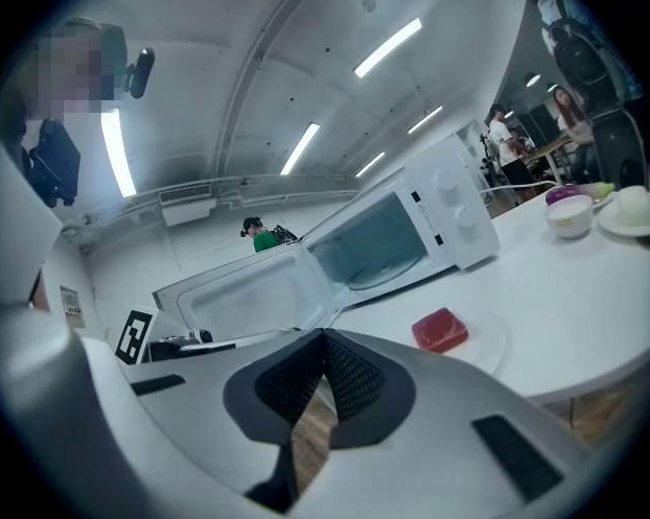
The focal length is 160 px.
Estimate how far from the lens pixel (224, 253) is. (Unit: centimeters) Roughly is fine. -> 296 centimeters.
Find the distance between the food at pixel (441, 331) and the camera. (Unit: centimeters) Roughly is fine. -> 16 centimeters.
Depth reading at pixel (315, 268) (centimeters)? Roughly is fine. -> 45 centimeters.
